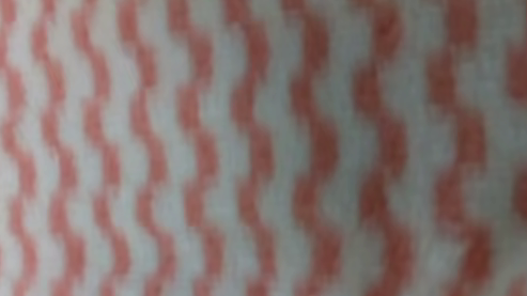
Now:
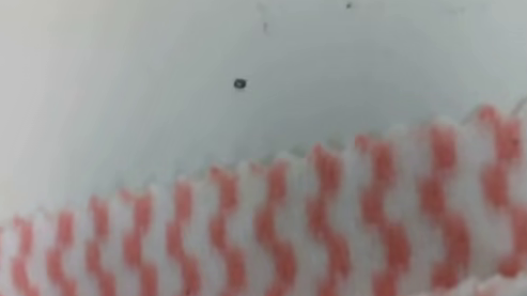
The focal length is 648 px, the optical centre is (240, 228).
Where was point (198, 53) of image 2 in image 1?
out of view
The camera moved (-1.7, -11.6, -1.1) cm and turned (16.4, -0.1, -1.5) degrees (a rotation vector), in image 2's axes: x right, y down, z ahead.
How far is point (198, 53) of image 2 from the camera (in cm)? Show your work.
In image 1: out of view, so can't triangulate
Depth by eye: about 19.8 cm
